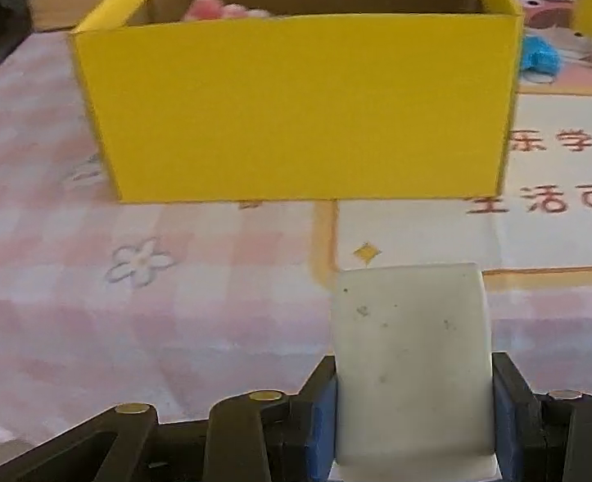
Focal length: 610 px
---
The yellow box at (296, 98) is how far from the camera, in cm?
about 31 cm
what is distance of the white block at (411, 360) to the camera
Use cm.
about 13 cm
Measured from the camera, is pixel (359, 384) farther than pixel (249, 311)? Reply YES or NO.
NO
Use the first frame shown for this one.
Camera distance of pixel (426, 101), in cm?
about 31 cm
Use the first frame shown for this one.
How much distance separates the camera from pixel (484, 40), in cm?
about 28 cm
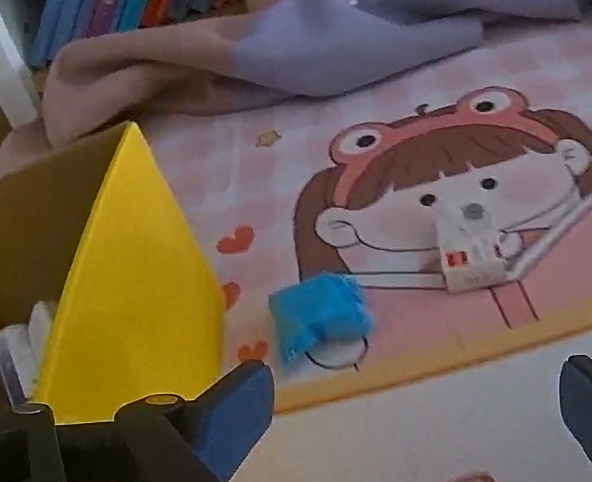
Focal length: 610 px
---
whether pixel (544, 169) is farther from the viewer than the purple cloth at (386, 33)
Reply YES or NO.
NO
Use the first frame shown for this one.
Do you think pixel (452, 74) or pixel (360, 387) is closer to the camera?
pixel (360, 387)
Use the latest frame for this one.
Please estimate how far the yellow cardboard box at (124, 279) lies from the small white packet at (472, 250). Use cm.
about 16 cm
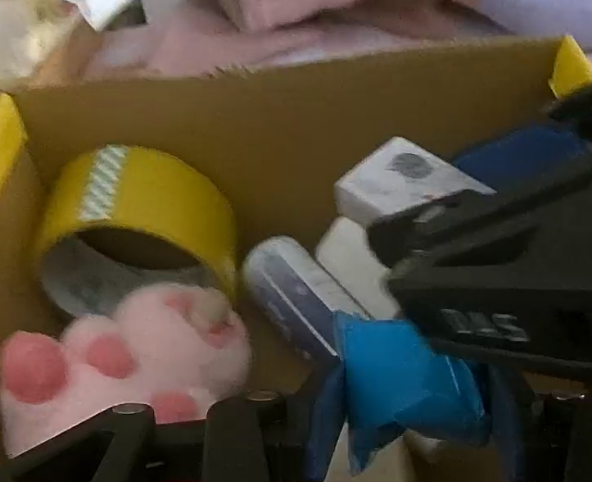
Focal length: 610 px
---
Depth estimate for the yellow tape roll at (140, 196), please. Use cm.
about 23 cm
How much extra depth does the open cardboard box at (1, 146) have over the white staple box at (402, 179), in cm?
about 4 cm
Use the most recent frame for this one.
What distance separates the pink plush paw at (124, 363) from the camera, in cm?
about 19 cm
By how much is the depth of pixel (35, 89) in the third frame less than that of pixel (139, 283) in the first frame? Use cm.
9 cm
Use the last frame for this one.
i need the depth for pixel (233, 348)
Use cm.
about 22 cm
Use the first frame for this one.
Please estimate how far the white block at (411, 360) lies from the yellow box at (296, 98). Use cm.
about 21 cm
